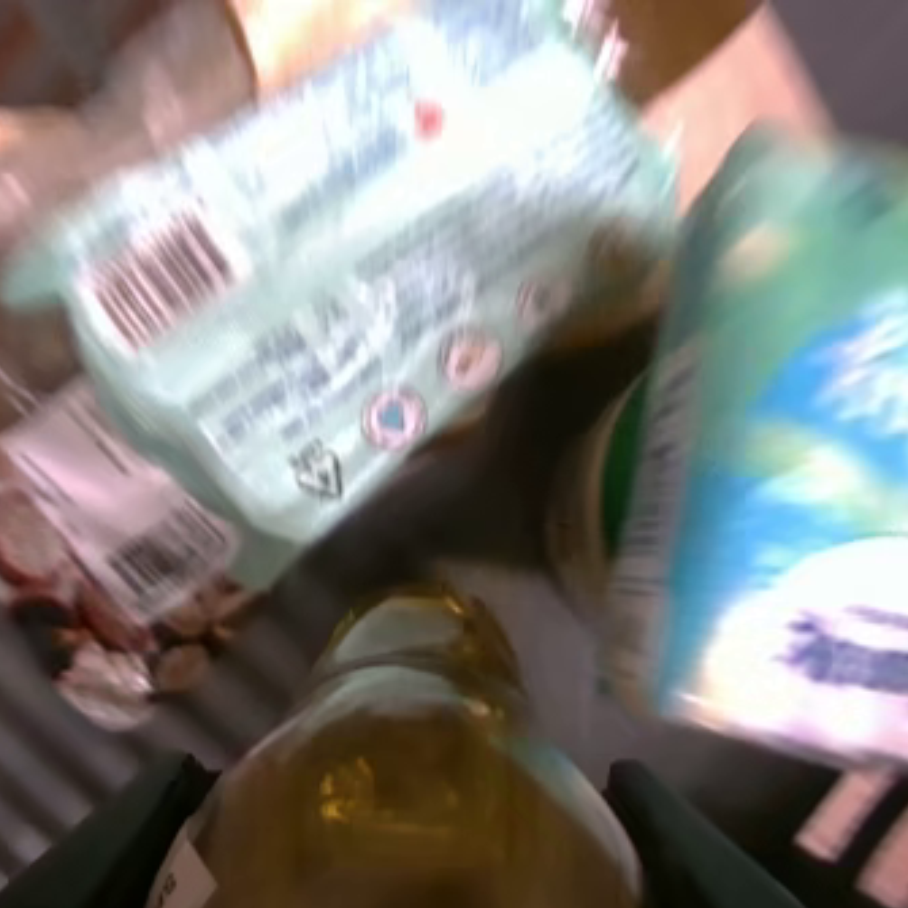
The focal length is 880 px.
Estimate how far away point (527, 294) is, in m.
0.17
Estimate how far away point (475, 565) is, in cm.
21.6
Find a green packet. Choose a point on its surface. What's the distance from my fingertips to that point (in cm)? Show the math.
Where the fingertips would meet: pixel (391, 802), depth ≈ 9.5 cm
Green packet: pixel (310, 275), depth ≈ 16.4 cm
Forward = object depth - fingertip depth = 16.4 - 9.5 = 6.9 cm
Right of the fingertips ≈ -1.6 cm
Down from the fingertips ≈ -7.4 cm
Straight-line distance = √(forward² + right² + down²) = √(6.9² + (-1.6)² + (-7.4)²) = 10.2 cm
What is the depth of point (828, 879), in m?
0.17
